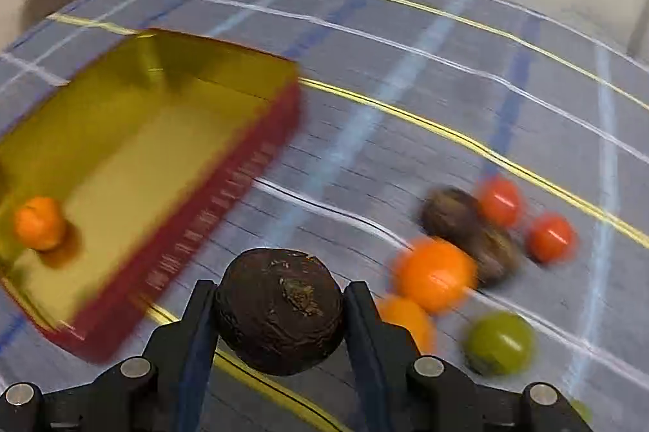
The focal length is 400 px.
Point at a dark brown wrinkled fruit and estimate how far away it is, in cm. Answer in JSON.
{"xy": [276, 300], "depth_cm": 10.3}
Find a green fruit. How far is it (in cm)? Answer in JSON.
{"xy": [499, 342], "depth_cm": 15.3}
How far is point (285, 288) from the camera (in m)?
0.105
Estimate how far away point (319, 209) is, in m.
0.245
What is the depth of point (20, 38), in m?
0.494
